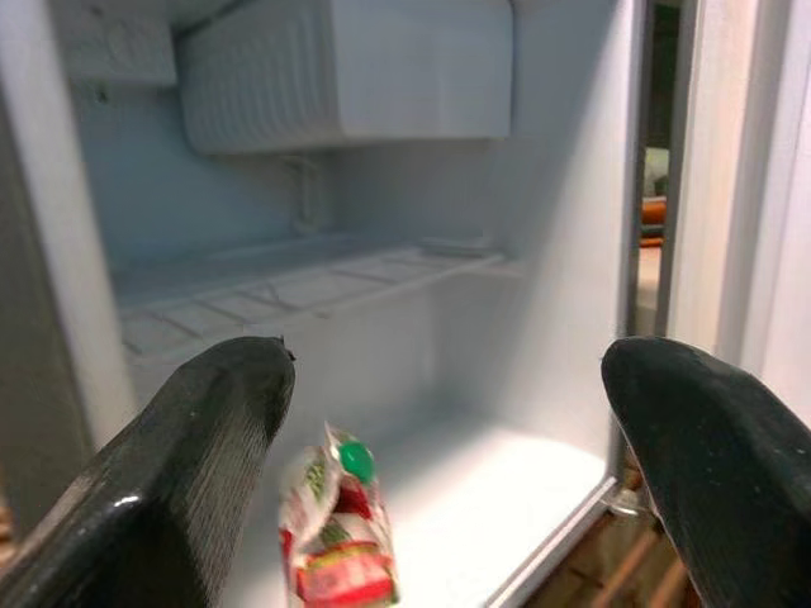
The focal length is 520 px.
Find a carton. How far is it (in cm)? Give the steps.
Location: (337, 532)
Edges: (279, 523), (385, 512)
Apparent span = √((385 − 279)² + (523 − 512)²) = 107 px
True span ≈ 6.6 cm
Distance = focal length × true span / apparent span = 520 × 6.6 / 107 = 32.1 cm
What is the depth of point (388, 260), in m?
0.462
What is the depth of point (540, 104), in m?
0.412
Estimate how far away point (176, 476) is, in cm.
5.9
